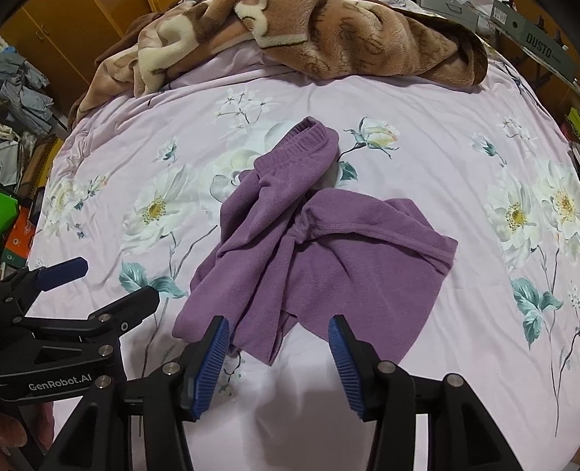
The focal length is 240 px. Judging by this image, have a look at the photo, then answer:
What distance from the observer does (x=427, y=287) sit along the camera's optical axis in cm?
21.2

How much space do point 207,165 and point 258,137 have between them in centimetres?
9.2

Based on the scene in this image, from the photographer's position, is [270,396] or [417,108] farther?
[417,108]

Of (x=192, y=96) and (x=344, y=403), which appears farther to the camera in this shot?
(x=192, y=96)

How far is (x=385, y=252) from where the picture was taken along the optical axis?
224 mm

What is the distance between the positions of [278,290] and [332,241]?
0.072 meters

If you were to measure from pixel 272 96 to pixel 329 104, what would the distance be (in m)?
0.107

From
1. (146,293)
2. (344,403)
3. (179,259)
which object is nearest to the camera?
(146,293)

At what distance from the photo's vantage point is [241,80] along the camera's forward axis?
0.422m

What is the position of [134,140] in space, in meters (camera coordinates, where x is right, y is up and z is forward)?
(-0.348, 0.226, 0.438)

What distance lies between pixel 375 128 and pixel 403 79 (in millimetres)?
194

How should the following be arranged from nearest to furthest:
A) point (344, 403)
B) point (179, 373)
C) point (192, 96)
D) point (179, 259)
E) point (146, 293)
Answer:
point (179, 373), point (146, 293), point (344, 403), point (179, 259), point (192, 96)

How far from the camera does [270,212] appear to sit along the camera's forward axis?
9.10 inches

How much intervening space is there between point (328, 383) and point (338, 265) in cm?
12.1

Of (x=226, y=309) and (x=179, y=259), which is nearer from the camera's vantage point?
(x=226, y=309)

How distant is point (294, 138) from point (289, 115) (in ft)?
0.239

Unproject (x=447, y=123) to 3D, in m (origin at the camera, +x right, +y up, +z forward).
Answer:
(0.271, 0.198, 0.319)

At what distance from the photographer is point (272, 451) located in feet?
0.564

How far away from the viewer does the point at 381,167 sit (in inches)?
11.67

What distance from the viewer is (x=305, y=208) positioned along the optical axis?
24.1cm

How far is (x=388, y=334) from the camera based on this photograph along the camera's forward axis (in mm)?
197

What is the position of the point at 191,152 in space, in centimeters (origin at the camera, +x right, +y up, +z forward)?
(-16.7, 14.7, 37.6)

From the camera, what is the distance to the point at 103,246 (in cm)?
34.1
